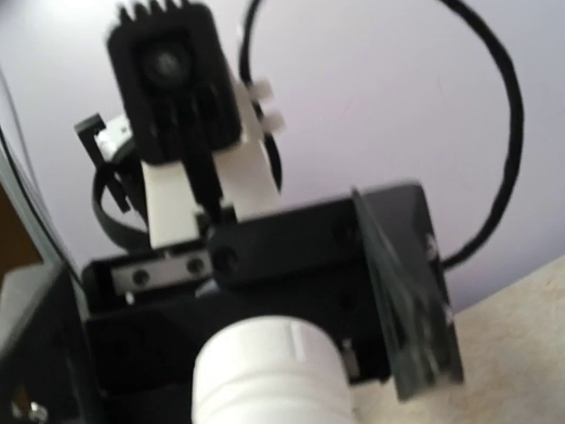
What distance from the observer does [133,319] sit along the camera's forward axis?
17.9 centimetres

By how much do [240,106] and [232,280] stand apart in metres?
0.063

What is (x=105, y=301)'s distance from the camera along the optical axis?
19.0cm

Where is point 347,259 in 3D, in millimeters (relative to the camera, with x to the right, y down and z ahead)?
(21, 15, 175)

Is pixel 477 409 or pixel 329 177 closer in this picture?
pixel 477 409

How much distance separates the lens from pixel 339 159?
30.62 inches

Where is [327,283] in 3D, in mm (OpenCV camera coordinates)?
(15, 24, 181)

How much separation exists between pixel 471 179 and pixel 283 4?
367 mm

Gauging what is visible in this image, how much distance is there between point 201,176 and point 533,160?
2.329ft

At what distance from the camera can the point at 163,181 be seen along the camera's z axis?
0.657 feet

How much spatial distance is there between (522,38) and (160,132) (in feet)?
2.381

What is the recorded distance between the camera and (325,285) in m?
0.181

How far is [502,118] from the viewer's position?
0.764m

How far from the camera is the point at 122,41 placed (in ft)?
0.539

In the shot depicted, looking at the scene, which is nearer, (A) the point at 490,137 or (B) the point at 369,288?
(B) the point at 369,288

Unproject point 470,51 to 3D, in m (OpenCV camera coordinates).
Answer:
(0.269, -0.229, 0.749)

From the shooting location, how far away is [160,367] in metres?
0.178

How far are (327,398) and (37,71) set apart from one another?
80.6 cm

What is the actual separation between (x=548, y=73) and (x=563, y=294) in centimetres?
32.7

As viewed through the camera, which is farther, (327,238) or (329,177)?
(329,177)

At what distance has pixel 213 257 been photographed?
0.177 metres

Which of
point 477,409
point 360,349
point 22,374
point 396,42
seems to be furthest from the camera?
point 396,42

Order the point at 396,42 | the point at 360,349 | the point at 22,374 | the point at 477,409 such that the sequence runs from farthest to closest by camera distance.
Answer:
the point at 396,42
the point at 477,409
the point at 360,349
the point at 22,374
